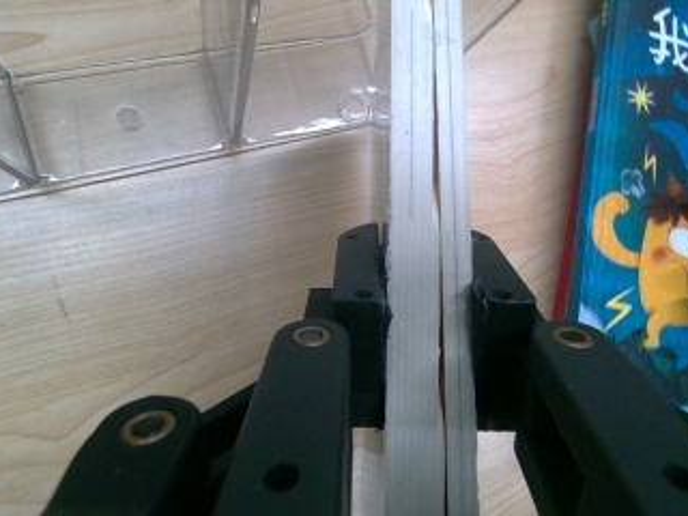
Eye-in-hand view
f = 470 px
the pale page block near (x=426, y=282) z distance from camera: 0.088 m.
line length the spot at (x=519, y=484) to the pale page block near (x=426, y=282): 0.207 m.
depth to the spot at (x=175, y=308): 0.205 m.
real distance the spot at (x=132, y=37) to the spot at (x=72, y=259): 0.099 m.
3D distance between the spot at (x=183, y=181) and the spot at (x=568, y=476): 0.189 m.
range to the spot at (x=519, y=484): 0.242 m.
